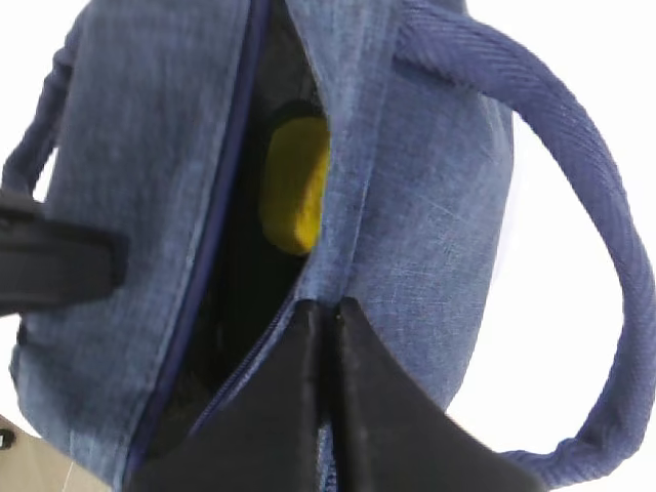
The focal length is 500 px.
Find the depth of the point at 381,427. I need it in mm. 70 millimeters
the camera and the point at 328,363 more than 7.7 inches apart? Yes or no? No
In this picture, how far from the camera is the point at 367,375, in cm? 8.4 centimeters
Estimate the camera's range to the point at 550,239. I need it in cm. 29.7 centimeters
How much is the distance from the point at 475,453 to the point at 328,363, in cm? 4.9 centimeters
